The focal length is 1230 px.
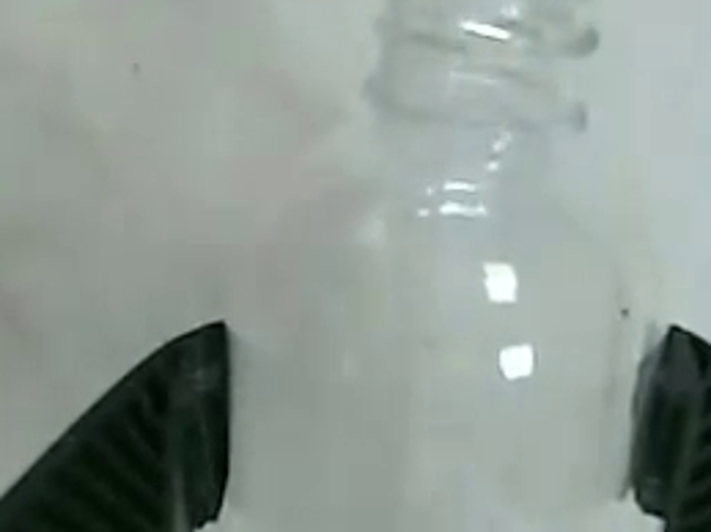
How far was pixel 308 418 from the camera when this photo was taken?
6.36 inches

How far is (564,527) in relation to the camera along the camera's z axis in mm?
163

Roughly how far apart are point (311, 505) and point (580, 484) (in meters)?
0.036

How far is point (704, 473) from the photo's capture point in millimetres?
112

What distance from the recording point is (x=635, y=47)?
167 millimetres

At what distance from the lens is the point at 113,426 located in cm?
12.0

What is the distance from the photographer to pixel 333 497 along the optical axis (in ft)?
0.532

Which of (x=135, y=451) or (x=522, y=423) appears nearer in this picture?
(x=135, y=451)

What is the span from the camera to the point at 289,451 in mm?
162

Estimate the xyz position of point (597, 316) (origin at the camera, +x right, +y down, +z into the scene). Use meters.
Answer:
(0.032, 0.007, 0.163)

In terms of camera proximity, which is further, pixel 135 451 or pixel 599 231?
pixel 599 231

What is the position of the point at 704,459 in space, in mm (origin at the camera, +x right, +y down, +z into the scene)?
(32, 18, 113)

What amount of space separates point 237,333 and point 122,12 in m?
0.045

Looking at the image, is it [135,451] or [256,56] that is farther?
[256,56]

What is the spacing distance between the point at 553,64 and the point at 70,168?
0.217 feet

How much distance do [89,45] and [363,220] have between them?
4.3 cm

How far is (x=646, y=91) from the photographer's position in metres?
0.167

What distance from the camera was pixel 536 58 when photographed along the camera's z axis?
166 millimetres

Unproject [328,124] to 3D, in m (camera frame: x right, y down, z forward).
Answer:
(-0.004, -0.019, 0.167)

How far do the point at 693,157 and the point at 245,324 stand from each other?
0.065m

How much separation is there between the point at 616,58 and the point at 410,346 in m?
0.049
